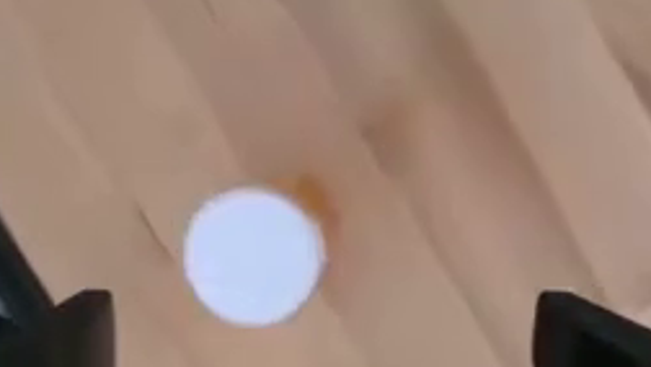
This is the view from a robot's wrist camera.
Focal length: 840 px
[request] Where along the depth axis is the white cap, counting from the camera? A rough figure will do. Spell it out.
[reply] Twenty-seven centimetres.
[request] Am I right that the white cap is wider than 2 centimetres?
[reply] Yes.
